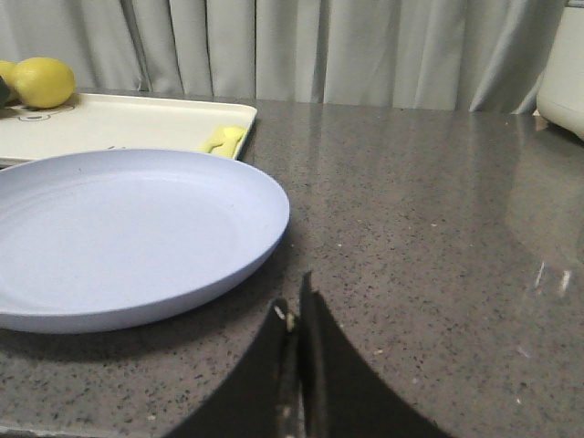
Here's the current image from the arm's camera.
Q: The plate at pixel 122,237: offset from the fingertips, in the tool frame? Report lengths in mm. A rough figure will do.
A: left 122, then down 61, then forward 193
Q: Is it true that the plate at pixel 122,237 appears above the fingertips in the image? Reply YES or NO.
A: YES.
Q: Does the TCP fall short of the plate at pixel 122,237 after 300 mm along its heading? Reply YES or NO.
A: NO.
